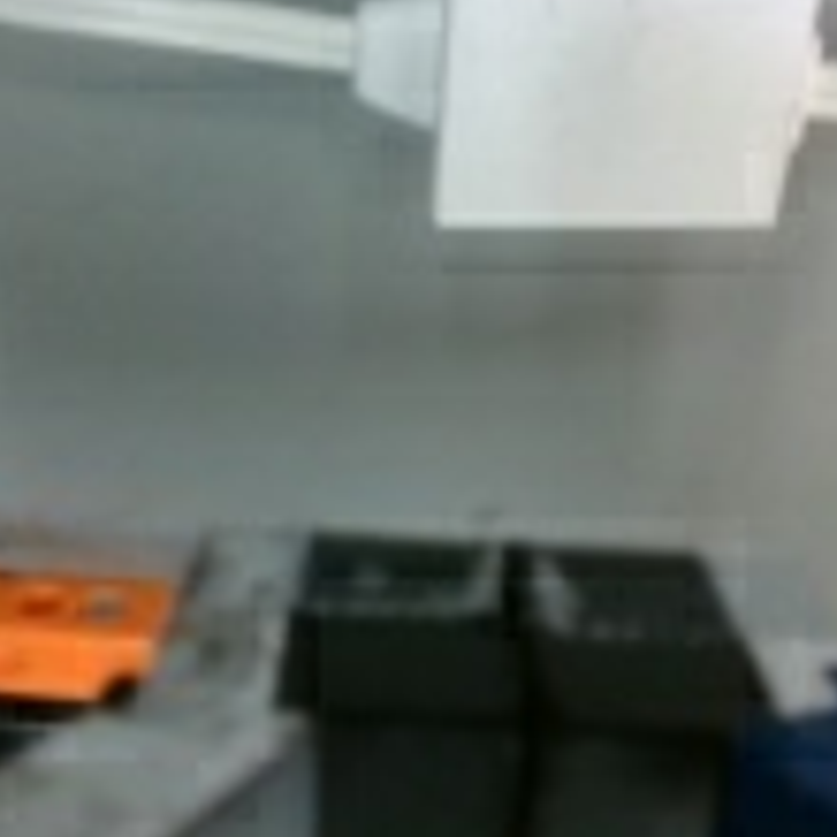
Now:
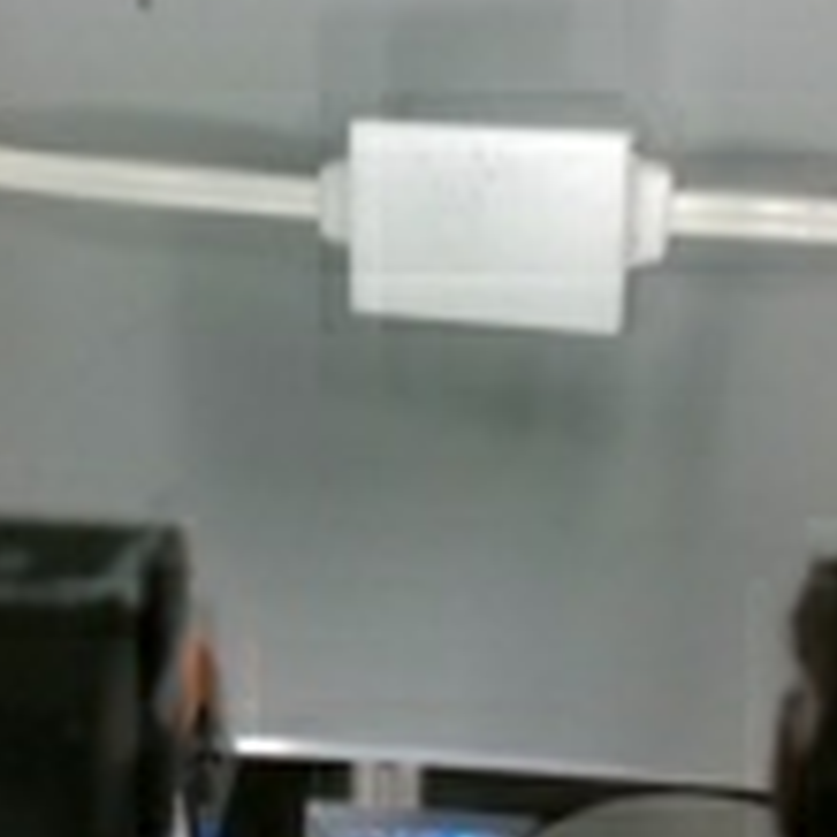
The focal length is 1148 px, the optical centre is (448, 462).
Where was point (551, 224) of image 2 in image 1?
[685, 96]
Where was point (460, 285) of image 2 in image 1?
[556, 173]
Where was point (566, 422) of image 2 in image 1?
[648, 347]
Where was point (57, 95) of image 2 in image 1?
out of view
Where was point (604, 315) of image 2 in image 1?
[737, 221]
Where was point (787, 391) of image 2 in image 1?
out of view
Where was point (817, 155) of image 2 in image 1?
out of view
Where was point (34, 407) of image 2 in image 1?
out of view
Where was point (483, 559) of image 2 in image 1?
[530, 505]
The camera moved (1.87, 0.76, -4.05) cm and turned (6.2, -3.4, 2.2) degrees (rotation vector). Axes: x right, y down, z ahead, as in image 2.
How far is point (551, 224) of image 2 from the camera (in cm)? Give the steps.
Same point in image 1: (685, 96)
Lens distortion: small
With the camera's turn undone = (685, 96) rotated by (-6.2, 3.4, -2.2) degrees = (737, 215)
Shift in x = 737 - 551 = 186 px
Pixels from centre = 737 - 448 = 289 px
Depth = (focal length × move right - pixels from centre × move ahead) / shift = (1148 × 1.87 - 289 × (-4.05)) / 186 = (2146.76 - (-1170.45)) / 186 = 3317.21 / 186 = 17.8 cm
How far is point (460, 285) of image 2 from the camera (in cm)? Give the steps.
Same point in image 1: (556, 173)
Lens distortion: small
With the camera's turn undone = (556, 173) rotated by (-6.2, 3.4, -2.2) degrees = (614, 295)
Shift in x = 614 - 460 = 154 px
Pixels from centre = 614 - 448 = 166 px
Depth = (focal length × move right - pixels from centre × move ahead) / shift = (1148 × 1.87 - 166 × (-4.05)) / 154 = (2146.76 - (-672.3)) / 154 = 2819.06 / 154 = 18.3 cm
